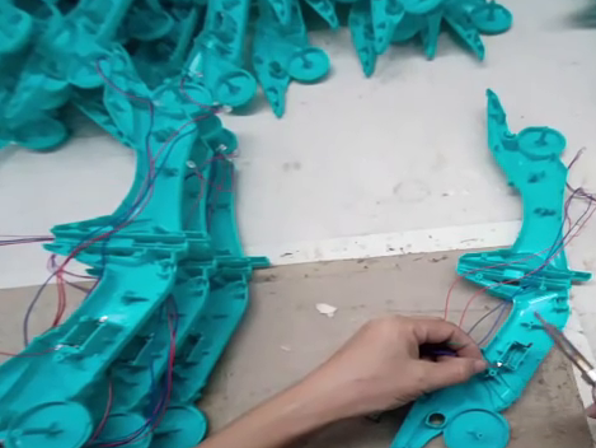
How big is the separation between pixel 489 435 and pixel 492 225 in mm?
218

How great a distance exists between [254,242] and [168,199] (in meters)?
0.072

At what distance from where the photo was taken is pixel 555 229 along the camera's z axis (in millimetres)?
292

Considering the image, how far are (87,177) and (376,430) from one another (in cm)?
40.3

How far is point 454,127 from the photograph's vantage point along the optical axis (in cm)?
40.3

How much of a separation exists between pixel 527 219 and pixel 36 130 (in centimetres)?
45.8

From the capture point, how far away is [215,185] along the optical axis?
16.32 inches

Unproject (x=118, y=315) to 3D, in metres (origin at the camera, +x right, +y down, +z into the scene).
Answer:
(-0.110, 0.079, 0.304)

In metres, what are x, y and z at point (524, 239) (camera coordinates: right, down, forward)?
(0.170, 0.008, 0.293)

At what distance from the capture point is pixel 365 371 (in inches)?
8.04

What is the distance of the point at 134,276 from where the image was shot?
1.056 feet

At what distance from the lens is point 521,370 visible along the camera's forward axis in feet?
0.765

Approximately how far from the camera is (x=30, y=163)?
0.510 meters

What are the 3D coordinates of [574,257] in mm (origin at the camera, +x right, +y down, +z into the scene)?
(212, 25, 283)

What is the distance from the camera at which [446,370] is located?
20.9 centimetres

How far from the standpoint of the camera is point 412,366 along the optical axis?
20.8 centimetres

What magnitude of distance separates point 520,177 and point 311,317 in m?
0.230
